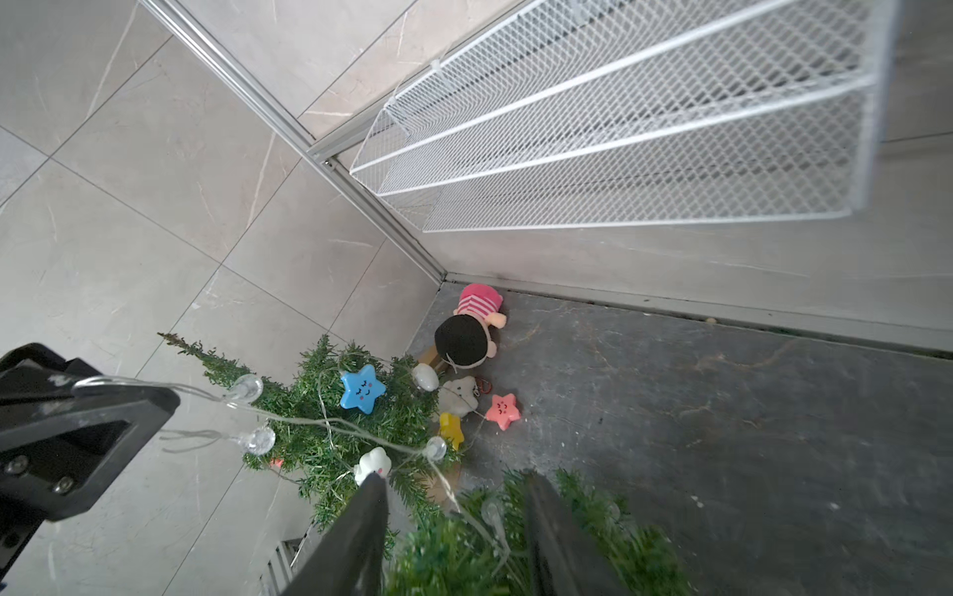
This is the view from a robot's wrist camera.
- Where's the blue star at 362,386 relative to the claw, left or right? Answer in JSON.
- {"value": "left"}
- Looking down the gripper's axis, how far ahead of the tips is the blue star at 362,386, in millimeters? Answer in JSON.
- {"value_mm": 266}
